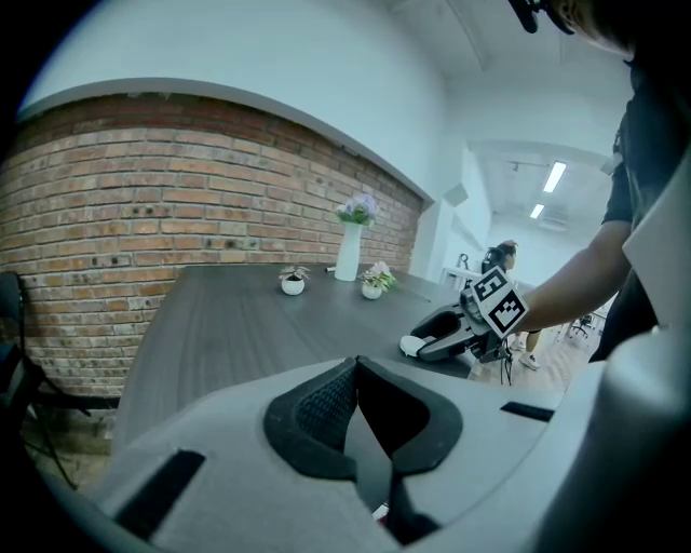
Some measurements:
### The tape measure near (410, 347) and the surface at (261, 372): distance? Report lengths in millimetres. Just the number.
242

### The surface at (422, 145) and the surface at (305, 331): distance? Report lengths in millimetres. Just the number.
1488

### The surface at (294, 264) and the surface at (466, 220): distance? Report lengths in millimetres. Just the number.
2758

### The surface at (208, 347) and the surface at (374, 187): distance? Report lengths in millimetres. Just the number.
1137

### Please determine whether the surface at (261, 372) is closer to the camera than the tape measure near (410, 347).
yes

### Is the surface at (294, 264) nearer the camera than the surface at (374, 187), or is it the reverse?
surface at (294, 264)

